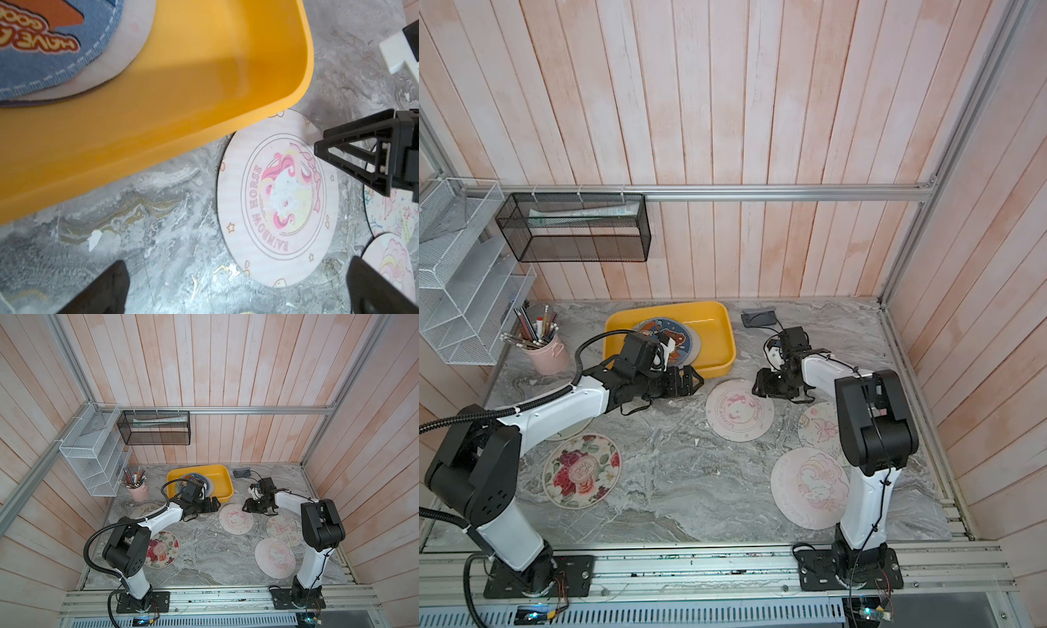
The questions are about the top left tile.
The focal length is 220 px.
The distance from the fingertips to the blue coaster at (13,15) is 0.177m.
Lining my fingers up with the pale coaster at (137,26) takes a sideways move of 0.077m left.
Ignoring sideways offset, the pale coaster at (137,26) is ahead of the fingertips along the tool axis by 0.124m.
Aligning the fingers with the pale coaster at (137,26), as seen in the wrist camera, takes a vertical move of 0.084m up.
